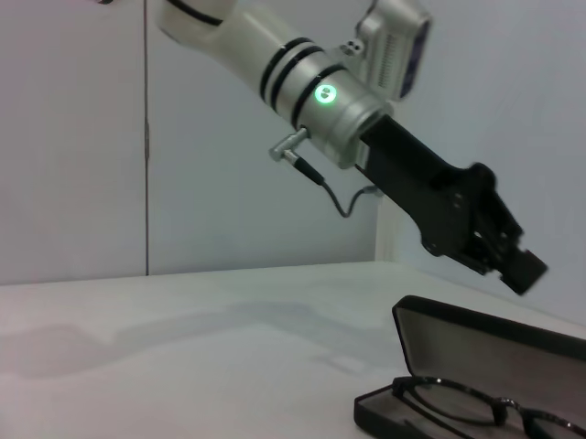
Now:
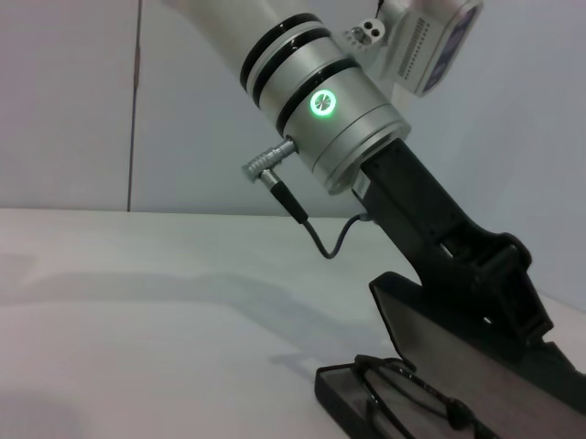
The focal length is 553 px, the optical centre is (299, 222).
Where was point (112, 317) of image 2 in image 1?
[156, 368]
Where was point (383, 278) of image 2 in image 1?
[403, 300]
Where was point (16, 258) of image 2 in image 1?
[58, 324]
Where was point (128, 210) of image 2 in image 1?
[150, 272]
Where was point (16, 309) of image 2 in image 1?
[68, 368]
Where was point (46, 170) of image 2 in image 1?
[73, 241]
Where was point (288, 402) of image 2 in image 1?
[331, 427]
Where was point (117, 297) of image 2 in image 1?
[157, 350]
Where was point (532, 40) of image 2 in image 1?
[508, 82]
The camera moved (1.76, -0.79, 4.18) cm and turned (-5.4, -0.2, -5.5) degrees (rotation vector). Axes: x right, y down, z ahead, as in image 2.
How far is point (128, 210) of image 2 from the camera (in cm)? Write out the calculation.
Same point in image 1: (150, 272)
Lens distortion: small
Corrected for the turn = (150, 272) rotated by (5.4, 0.2, 5.5) degrees = (151, 205)
Shift in x = 151 - 128 = 23 px
Pixels from centre = 151 - 299 = -148 px
Depth = (focal length * move right - pixels from centre * move ahead) / shift = (553 * 1.76 - (-148) * 4.18) / 23 = (973.28 - (-618.64)) / 23 = 1591.92 / 23 = 69.2 cm
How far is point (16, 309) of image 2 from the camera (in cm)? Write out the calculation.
Same point in image 1: (68, 368)
Lens distortion: small
Corrected for the turn = (68, 368) rotated by (5.4, 0.2, 5.5) degrees = (64, 291)
Shift in x = 64 - 16 = 48 px
Pixels from centre = 64 - 299 = -235 px
Depth = (focal length * move right - pixels from centre * move ahead) / shift = (553 * 1.76 - (-235) * 4.18) / 48 = (973.28 - (-982.3)) / 48 = 1955.58 / 48 = 40.7 cm
